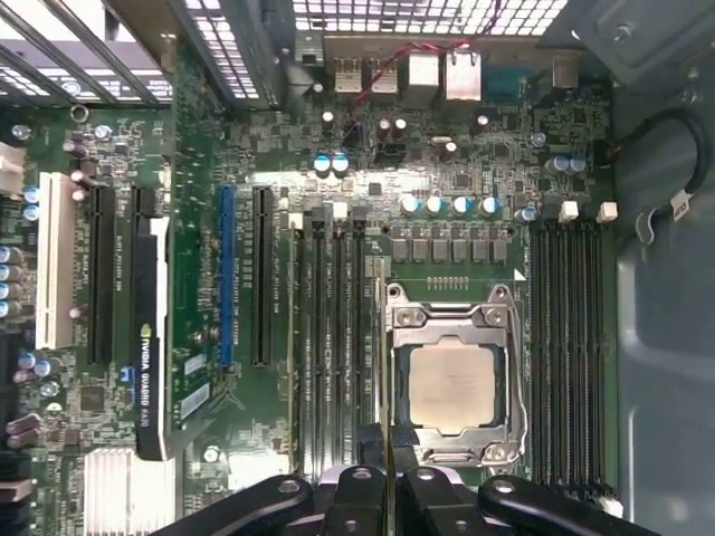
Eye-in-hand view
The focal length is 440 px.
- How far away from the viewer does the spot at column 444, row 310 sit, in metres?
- 0.23 metres.
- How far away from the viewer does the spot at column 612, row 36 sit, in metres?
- 0.17 metres.
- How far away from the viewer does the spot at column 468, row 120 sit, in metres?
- 0.23 metres.
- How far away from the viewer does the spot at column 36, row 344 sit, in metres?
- 0.22 metres.
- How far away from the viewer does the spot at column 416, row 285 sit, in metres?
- 0.23 metres.
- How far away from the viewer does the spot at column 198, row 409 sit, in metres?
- 0.19 metres.
